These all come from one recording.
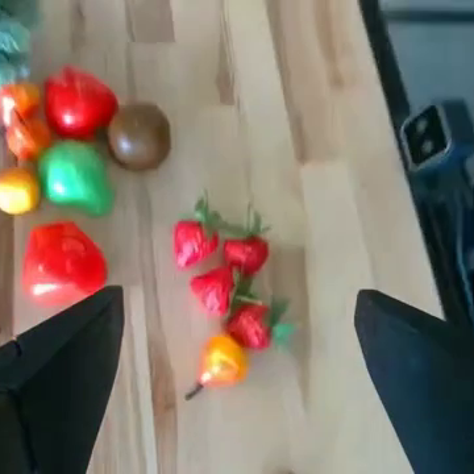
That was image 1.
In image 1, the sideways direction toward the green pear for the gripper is left.
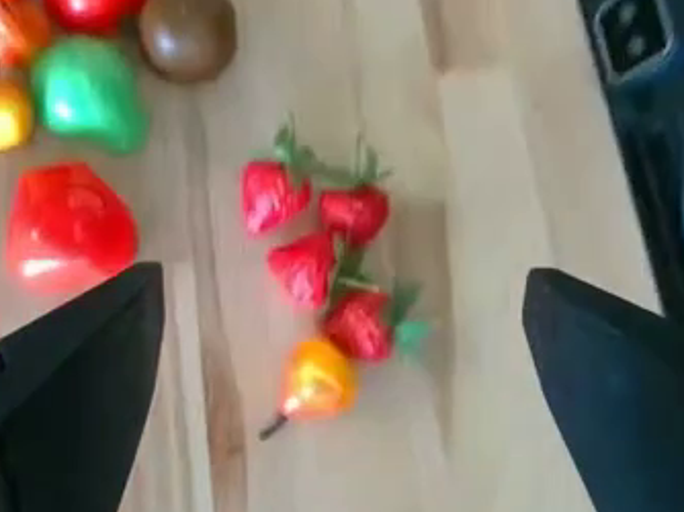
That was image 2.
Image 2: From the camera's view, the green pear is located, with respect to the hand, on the left.
